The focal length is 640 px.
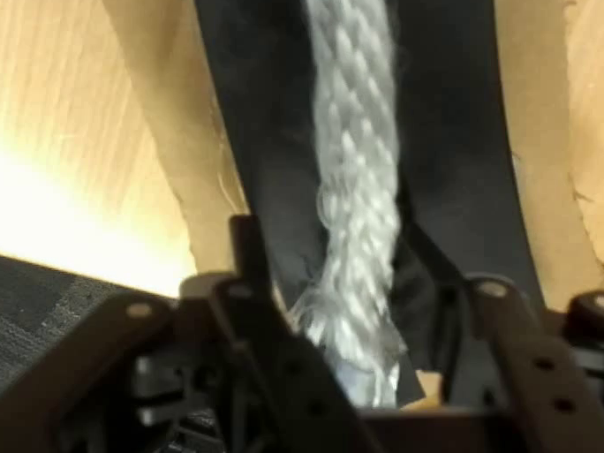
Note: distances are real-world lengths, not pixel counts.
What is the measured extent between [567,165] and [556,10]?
4.5 cm

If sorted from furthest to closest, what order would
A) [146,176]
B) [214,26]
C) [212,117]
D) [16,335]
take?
[16,335], [146,176], [212,117], [214,26]

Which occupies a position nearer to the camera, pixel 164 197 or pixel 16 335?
pixel 164 197

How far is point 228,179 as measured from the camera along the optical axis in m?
0.17

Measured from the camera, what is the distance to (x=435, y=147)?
0.17 meters

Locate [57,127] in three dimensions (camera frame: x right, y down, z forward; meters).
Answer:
(-0.086, -0.035, 0.218)

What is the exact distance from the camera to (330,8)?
0.14 meters

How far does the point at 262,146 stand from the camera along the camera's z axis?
0.16 m

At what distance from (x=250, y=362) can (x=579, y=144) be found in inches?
7.60

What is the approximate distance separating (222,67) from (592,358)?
0.10m

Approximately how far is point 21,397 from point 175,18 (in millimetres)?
99

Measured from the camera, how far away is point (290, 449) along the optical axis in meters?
0.08

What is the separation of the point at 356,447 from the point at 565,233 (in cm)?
14.3

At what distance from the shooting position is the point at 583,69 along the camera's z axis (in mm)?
240

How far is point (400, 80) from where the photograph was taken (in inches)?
6.30

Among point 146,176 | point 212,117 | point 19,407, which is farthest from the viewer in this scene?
point 146,176

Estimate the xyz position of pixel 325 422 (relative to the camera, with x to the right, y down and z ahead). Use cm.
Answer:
(0.3, 2.6, 8.7)

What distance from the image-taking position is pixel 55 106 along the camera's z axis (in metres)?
0.21

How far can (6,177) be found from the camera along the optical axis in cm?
22.2

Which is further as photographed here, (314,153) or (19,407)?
(314,153)

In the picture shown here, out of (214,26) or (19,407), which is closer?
(19,407)

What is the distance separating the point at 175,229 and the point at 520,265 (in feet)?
0.40

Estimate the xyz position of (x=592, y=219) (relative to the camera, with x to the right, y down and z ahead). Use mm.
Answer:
(111, -3, 266)
